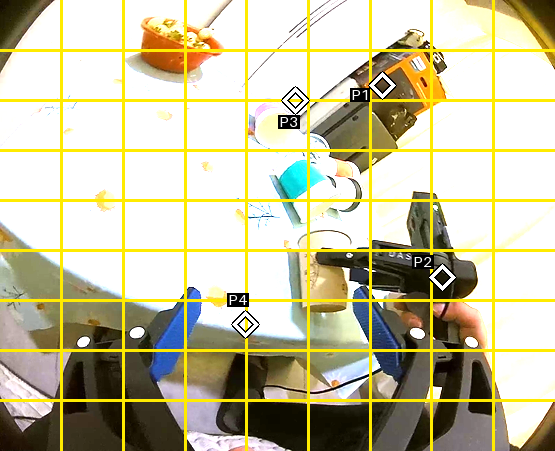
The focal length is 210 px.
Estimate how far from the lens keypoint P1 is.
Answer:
~102.1 centimeters.
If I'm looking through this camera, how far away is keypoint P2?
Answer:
~14.9 centimeters.
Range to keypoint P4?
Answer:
~18.6 centimeters.
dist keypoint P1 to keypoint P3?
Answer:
~67.8 centimeters.
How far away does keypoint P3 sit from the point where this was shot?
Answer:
~142.5 centimeters.
